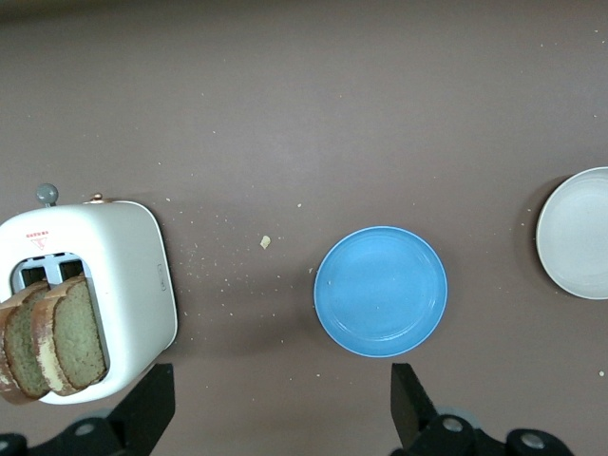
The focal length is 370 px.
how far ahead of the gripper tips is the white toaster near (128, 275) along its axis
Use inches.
around 10.3in

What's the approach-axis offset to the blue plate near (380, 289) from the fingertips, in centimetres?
around 39.5cm

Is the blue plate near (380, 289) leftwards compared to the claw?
no

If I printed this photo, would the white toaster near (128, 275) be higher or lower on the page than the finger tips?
higher

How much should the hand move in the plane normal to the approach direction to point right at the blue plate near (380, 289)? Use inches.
right: 4.8in, down: 2.4in

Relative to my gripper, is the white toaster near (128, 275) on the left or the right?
left

